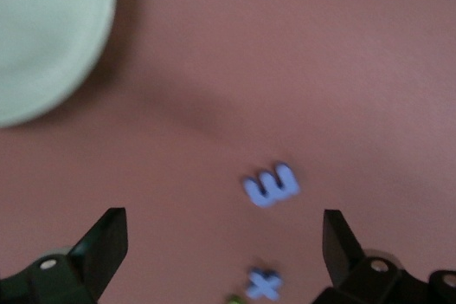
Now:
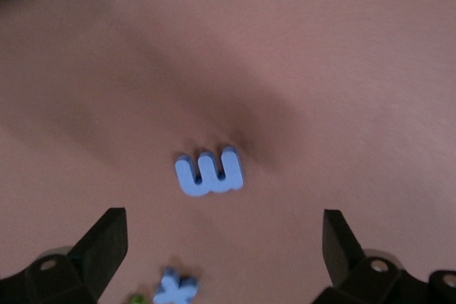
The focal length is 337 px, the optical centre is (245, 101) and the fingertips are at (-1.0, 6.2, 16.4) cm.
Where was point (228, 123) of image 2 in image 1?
[276, 146]
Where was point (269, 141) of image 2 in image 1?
[310, 153]
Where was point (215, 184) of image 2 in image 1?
[278, 194]
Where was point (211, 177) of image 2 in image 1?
[274, 188]
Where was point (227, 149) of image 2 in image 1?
[280, 165]
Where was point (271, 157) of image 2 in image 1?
[314, 165]
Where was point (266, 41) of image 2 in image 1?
[290, 81]
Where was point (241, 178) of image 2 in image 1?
[297, 185]
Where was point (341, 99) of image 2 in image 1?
[354, 109]
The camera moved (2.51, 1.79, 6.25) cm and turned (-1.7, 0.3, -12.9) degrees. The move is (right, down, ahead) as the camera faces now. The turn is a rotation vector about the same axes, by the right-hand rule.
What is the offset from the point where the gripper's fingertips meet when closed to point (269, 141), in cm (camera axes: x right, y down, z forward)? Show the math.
Same point in image 1: (310, 153)
Lens distortion: small
With the camera's turn undone = (310, 153) rotated by (1.7, -0.3, 12.9) degrees = (296, 156)
Disparity in x = 296 - 269 = 27 px
Pixels from centre = 296 - 245 = 51 px
Depth = (focal length · move right - pixels from centre · move ahead) / disparity = (337 · 2.51 - 51 · 6.25) / 27 = (845.87 - 318.75) / 27 = 527.12 / 27 = 19.5 cm
Right of the camera = (x - centre x) · depth / focal length = (269 - 245) · 19.5 / 337 = 1.4 cm
Down from the camera = (y - centre y) · depth / focal length = (141 - 101) · 19.5 / 337 = 2.3 cm
Offset = (right, down, depth) - fingertips = (1.4, 2.3, 19.5) - (-1.0, 6.2, 16.4) = (2.4, -3.9, 3.1) cm
Is that point where the fingertips would close? no
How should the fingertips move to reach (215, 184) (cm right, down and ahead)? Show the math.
Same point in image 1: (278, 194)
Lens distortion: small
With the camera's turn undone = (278, 194) rotated by (1.7, -0.3, 12.9) degrees = (256, 188)
Disparity in x = 256 - 215 = 41 px
Pixels from centre = 256 - 245 = 11 px
Depth = (focal length · move right - pixels from centre · move ahead) / disparity = (337 · 2.51 - 11 · 6.25) / 41 = (845.87 - 68.75) / 41 = 777.12 / 41 = 19.0 cm
Right of the camera = (x - centre x) · depth / focal length = (215 - 245) · 19.0 / 337 = -1.7 cm
Down from the camera = (y - centre y) · depth / focal length = (184 - 101) · 19.0 / 337 = 4.7 cm
Offset = (right, down, depth) - fingertips = (-1.7, 4.7, 19.0) - (-1.0, 6.2, 16.4) = (-0.7, -1.5, 2.6) cm
Is that point where the fingertips would close? no
